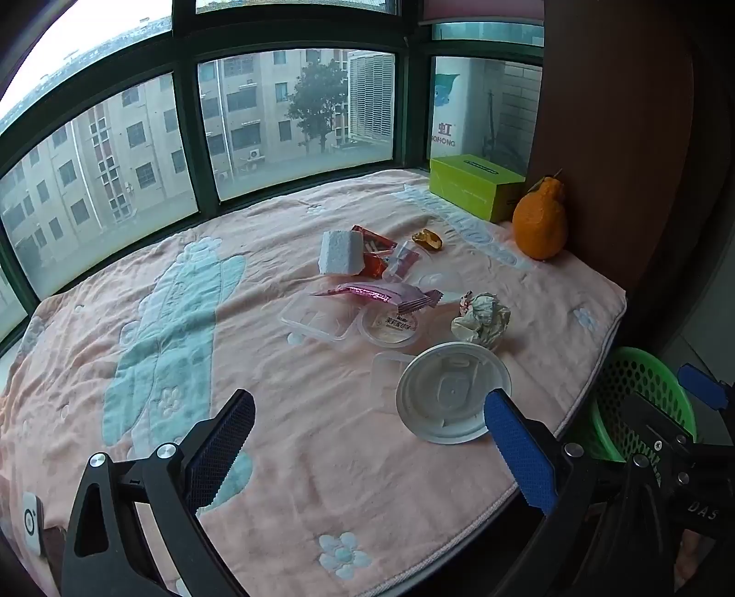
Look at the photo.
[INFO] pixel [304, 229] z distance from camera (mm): 512
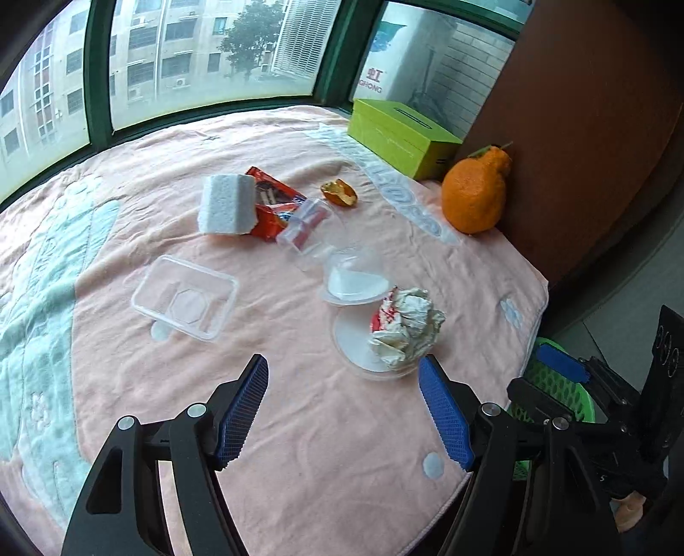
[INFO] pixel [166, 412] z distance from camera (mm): 151
